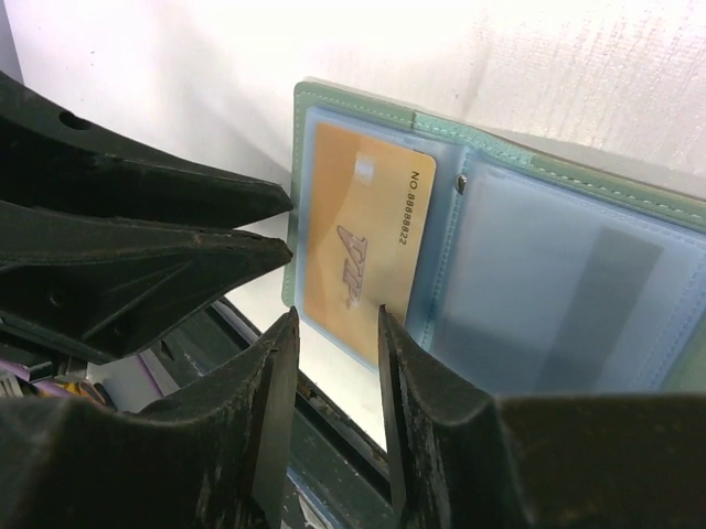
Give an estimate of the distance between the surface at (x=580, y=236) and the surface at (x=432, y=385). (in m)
They're about 0.054 m apart.

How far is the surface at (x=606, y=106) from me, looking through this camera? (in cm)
The camera is 10.1 cm from the surface at (x=606, y=106).

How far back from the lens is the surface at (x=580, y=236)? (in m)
0.105 m, roughly.

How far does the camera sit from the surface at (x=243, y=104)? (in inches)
I'd estimate 8.0 in.

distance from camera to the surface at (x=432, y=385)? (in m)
I'd estimate 0.084 m.

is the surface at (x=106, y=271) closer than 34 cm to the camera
yes

